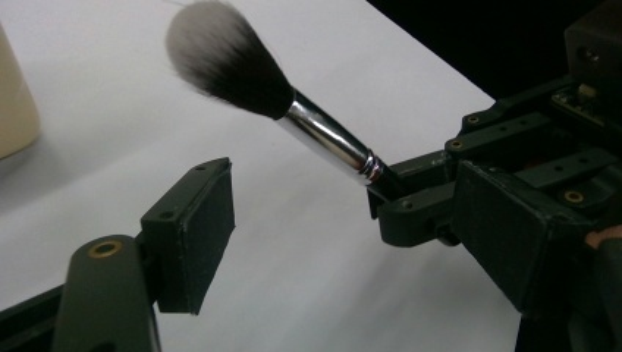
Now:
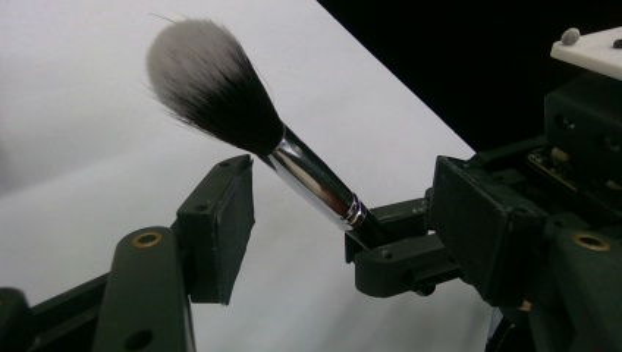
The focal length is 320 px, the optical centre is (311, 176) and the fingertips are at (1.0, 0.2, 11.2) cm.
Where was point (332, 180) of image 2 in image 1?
[347, 138]
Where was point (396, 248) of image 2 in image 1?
[416, 198]
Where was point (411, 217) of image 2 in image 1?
[430, 169]
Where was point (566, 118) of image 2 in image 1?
[590, 50]
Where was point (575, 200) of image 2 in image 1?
[603, 134]
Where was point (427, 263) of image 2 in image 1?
[447, 210]
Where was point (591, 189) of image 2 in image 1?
[619, 122]
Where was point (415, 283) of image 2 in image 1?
[437, 230]
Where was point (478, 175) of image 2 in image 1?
[500, 124]
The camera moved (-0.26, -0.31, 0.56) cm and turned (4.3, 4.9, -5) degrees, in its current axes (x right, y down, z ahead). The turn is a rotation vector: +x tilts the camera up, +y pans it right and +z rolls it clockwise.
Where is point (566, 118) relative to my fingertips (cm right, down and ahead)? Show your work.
In image 1: (590, 50)
Lens distortion: small, but the shift is too small to rely on once the turn is undone
Depth by eye ≈ 13.8 cm
Right of the camera ≈ 11.2 cm
Down from the camera ≈ -2.5 cm
Offset = (right, down, depth) − fingertips = (11.2, -2.5, 13.8) − (1.0, 0.2, 11.2) = (10.2, -2.7, 2.6) cm
Is that point where the fingertips would close? no
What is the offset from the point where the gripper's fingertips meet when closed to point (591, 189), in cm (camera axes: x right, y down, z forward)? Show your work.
In image 1: (619, 122)
Lens distortion: too large to triangulate
Depth by eye ≈ 13.3 cm
Right of the camera ≈ 11.8 cm
Down from the camera ≈ 0.6 cm
Offset = (right, down, depth) − fingertips = (11.8, 0.6, 13.3) − (1.0, 0.2, 11.2) = (10.8, 0.4, 2.1) cm
Is that point where the fingertips would close? no
